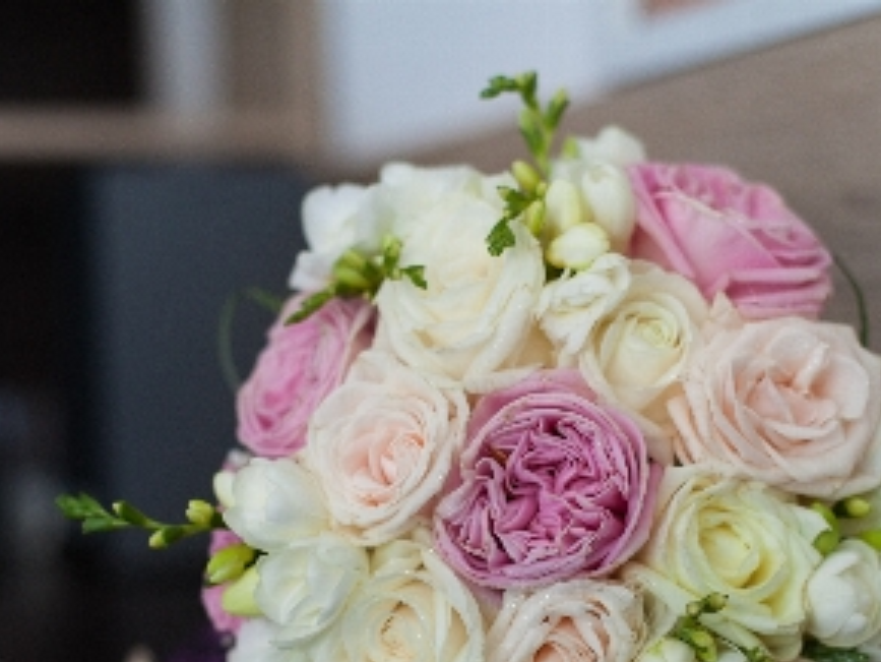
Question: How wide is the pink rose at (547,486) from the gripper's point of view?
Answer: 6.6 cm

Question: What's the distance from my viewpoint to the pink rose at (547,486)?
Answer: 72.5 cm

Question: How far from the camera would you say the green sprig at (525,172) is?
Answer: 79.5 cm

